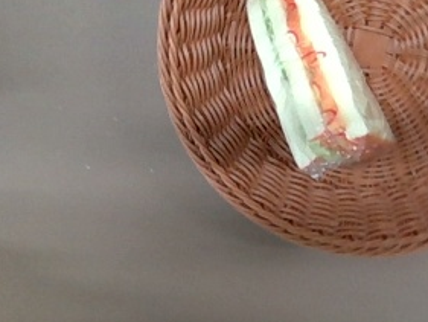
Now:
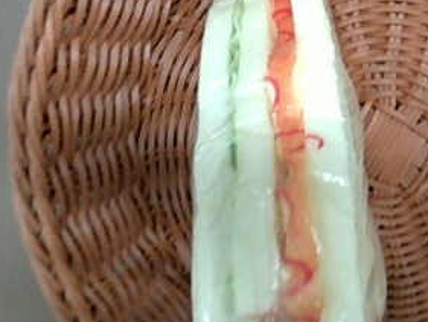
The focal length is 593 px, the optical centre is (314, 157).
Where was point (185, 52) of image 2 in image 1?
[239, 32]
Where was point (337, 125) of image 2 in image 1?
[330, 43]
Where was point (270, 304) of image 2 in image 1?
[322, 130]
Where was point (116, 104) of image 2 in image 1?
[212, 73]
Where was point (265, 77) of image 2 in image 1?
[288, 31]
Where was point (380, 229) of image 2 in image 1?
[380, 95]
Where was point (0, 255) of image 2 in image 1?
[173, 182]
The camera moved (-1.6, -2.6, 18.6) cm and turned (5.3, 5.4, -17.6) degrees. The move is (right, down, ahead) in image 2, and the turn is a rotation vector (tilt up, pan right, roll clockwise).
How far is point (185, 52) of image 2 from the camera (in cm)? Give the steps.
Match in image 1: (239, 32)
Lens distortion: small
Corrected for the turn = (239, 32) rotated by (-5.3, -5.4, 17.6) degrees = (217, 61)
Disparity in x = 217 − 185 = 32 px
Pixels from centre = 217 − 314 = -97 px
Depth = (focal length × move right − pixels from centre × move ahead) ÷ disparity = (593 × (-1.6) − (-97) × 18.6) ÷ 32 = (-948.8 − (-1804.2)) ÷ 32 = 855.4 ÷ 32 = 26.7 cm
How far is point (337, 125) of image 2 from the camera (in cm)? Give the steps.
Match in image 1: (330, 43)
Lens distortion: small
Corrected for the turn = (330, 43) rotated by (-5.3, -5.4, 17.6) degrees = (300, 100)
Disparity in x = 300 − 337 = -37 px
Pixels from centre = 300 − 314 = -14 px
Depth = (focal length × move right − pixels from centre × move ahead) ÷ disparity = (593 × (-1.6) − (-14) × 18.6) ÷ (-37) = (-948.8 − (-260.4)) ÷ (-37) = -688.4 ÷ (-37) = 18.6 cm
